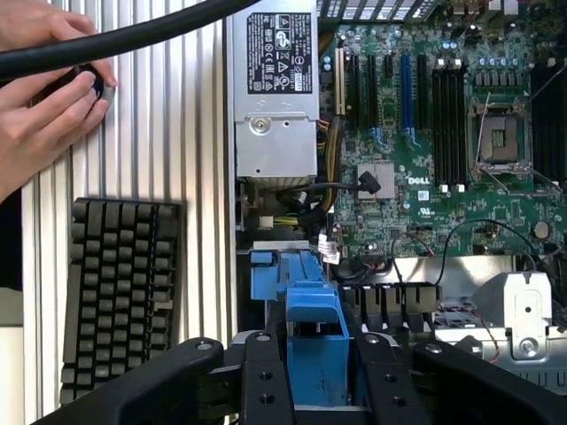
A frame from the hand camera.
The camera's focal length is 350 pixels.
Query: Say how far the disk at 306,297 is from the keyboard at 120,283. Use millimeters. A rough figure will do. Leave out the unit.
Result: 342
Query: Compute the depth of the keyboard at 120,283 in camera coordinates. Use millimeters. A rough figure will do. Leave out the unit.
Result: 400
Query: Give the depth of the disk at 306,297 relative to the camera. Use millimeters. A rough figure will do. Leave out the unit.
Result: 124
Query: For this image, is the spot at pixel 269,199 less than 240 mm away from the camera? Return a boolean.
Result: False
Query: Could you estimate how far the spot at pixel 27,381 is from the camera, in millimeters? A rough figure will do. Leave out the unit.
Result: 429
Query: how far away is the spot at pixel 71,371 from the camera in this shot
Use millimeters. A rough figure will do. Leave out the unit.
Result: 398
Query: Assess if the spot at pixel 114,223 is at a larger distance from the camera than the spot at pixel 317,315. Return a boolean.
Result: True
